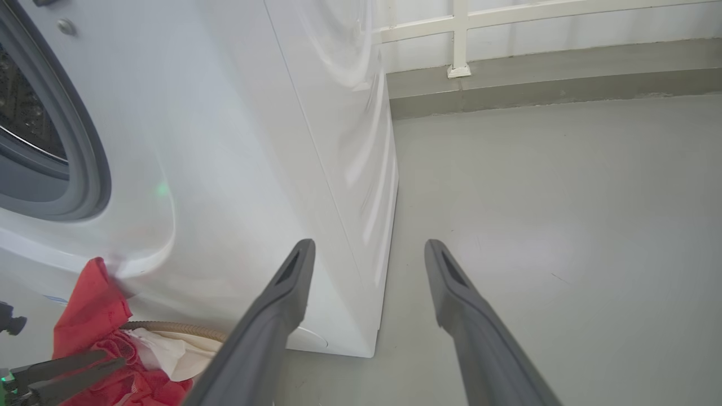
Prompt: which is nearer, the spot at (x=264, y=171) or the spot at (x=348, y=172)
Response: The spot at (x=264, y=171)

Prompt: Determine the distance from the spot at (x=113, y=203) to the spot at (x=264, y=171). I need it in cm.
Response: 20 cm

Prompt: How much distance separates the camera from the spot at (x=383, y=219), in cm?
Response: 49 cm

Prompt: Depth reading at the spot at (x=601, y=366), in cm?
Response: 37 cm

